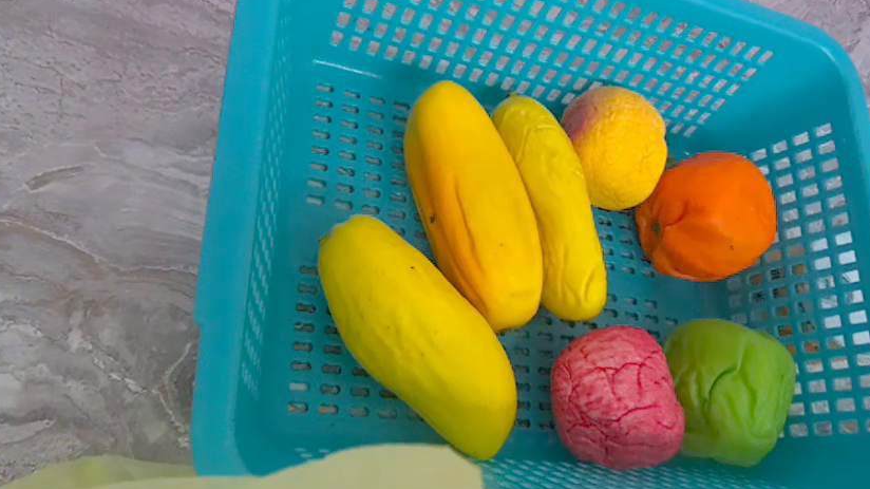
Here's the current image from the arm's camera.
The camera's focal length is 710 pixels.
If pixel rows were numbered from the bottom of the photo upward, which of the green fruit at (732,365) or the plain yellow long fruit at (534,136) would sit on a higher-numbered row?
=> the plain yellow long fruit
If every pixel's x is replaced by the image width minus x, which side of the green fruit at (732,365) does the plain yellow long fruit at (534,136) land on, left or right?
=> right
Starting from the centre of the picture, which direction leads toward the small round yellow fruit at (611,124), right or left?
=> right
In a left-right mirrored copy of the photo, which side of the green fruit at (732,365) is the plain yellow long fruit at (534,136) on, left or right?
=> right
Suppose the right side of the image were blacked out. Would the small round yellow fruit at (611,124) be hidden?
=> yes
